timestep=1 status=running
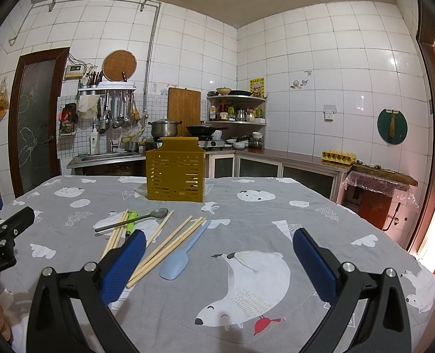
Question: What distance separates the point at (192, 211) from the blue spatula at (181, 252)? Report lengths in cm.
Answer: ~15.0 centimeters

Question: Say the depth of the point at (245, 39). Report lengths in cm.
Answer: ~208.1 centimeters

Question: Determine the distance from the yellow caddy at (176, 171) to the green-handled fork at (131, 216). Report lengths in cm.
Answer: ~16.1 centimeters

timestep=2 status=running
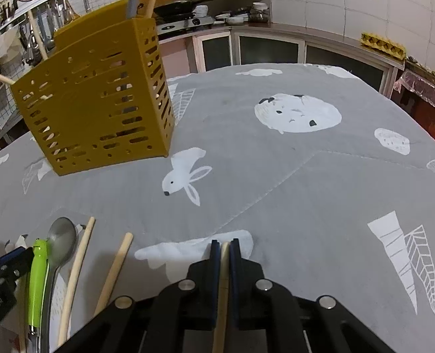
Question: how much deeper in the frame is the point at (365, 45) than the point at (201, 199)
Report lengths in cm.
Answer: ~64.7 centimeters

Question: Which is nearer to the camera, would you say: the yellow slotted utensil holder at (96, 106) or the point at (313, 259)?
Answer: The point at (313, 259)

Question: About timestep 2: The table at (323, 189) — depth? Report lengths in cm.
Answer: ~14.5 centimeters

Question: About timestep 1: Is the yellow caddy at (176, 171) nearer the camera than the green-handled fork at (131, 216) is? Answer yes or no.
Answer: No

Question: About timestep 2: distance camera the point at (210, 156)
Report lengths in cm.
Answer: ~18.2 centimeters

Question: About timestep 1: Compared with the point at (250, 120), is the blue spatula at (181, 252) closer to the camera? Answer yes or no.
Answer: Yes

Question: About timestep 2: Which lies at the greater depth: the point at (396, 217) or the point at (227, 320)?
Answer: The point at (396, 217)

